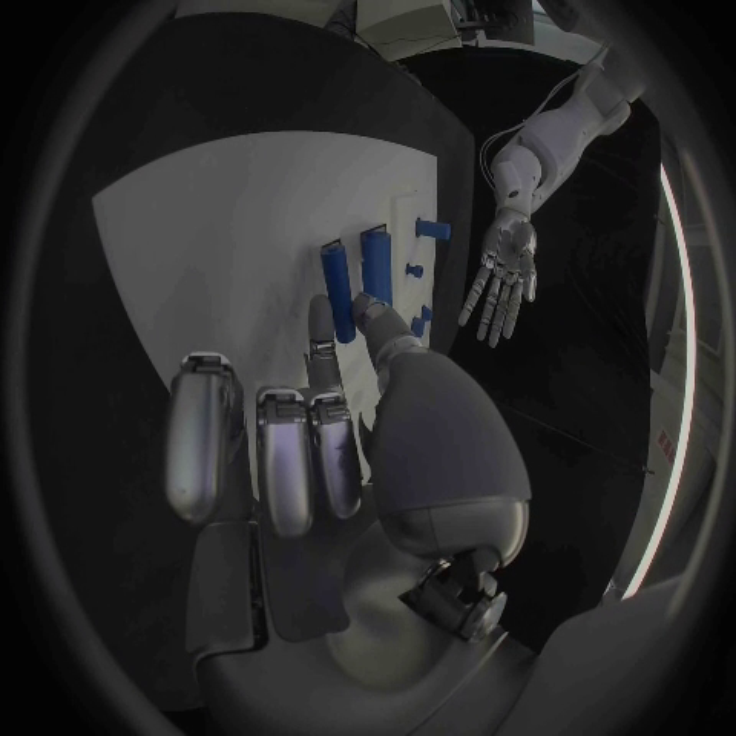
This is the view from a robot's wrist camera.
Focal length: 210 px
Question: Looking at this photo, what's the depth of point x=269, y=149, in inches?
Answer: 3.7 inches

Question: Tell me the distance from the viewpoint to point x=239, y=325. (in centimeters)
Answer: 11.7 centimeters

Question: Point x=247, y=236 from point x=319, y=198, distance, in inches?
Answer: 2.5 inches

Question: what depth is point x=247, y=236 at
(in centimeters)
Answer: 10.4 centimeters

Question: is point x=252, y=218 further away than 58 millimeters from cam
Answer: yes

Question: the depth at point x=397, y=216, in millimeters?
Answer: 218 millimeters

